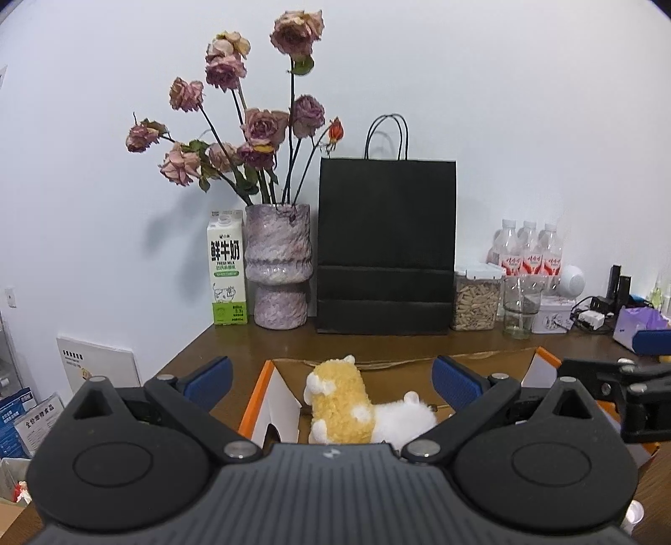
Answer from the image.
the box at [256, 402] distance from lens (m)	0.247
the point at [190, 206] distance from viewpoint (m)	0.684
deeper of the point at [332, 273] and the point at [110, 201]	point at [110, 201]
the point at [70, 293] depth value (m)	0.768
